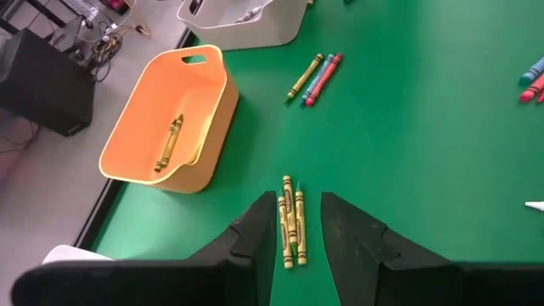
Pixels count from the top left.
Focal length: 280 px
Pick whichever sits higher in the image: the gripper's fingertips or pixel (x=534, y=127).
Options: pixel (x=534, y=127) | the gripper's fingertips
pixel (x=534, y=127)
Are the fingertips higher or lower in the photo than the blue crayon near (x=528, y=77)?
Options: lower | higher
lower
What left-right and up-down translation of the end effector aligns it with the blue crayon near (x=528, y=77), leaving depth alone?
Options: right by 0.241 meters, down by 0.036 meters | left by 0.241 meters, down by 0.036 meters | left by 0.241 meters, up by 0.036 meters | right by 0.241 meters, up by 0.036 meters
right by 0.241 meters, up by 0.036 meters
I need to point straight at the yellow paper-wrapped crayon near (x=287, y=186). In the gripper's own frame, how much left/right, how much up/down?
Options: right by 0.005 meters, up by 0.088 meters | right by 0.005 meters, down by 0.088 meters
right by 0.005 meters, down by 0.088 meters
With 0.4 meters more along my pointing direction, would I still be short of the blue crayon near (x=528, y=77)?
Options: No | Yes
No
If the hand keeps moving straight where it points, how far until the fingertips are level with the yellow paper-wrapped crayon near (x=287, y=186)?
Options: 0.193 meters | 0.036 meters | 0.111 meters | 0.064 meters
0.193 meters
